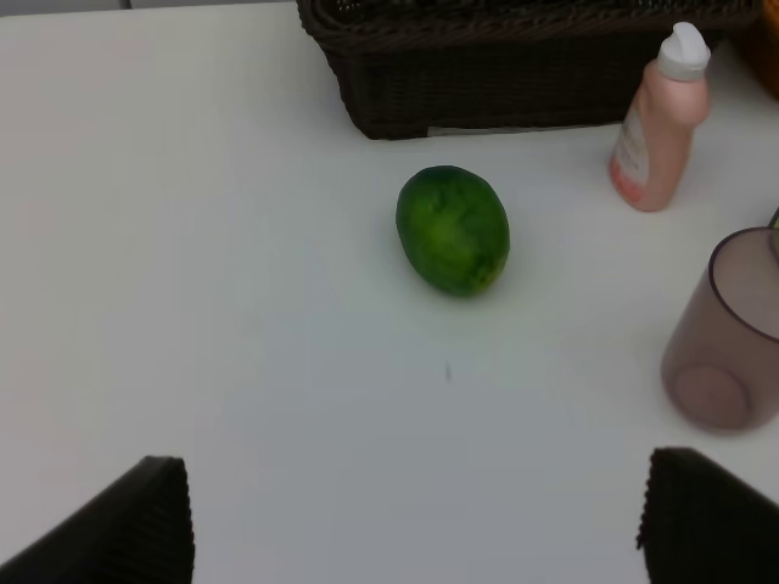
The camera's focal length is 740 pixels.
the cup near 730,342 left/right from fingers: right: 14.9 cm
TCP line-up move for the dark basket near 523,62: right: 8.1 cm, then up: 2.7 cm
fingers closest to the green fruit near 453,232 or the pink bottle near 657,128: the green fruit
the cup near 730,342 depth along approach from the jaw tips: 19.9 cm
